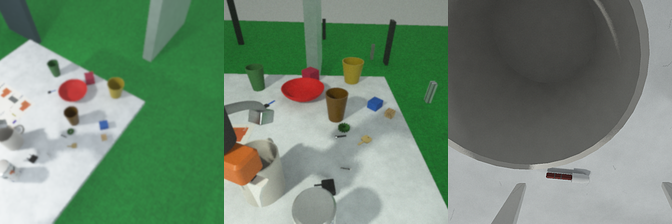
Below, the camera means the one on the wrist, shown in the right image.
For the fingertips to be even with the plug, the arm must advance 9 cm.
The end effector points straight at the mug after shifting 5 cm left and 4 cm up.
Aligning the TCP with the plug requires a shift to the left.
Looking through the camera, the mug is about 18 cm away.
